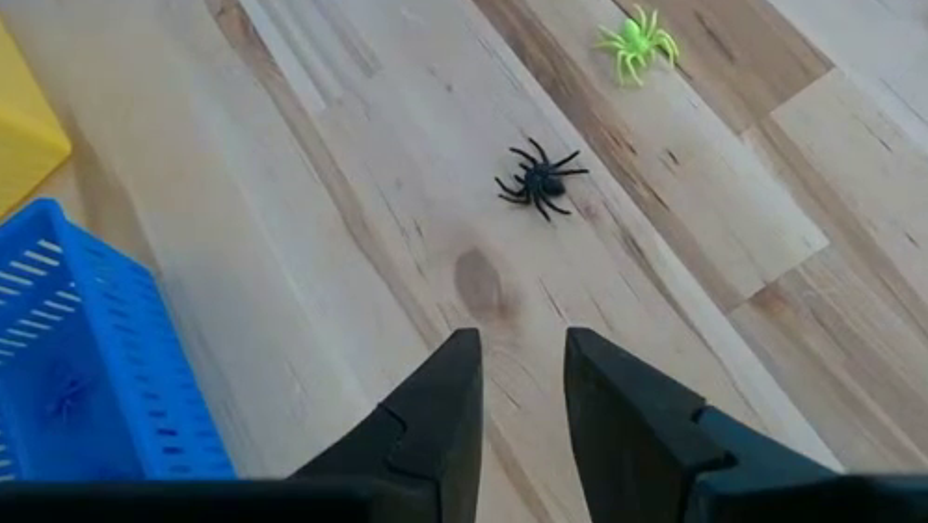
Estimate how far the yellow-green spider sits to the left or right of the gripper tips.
Right: 54mm
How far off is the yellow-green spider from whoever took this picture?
236mm
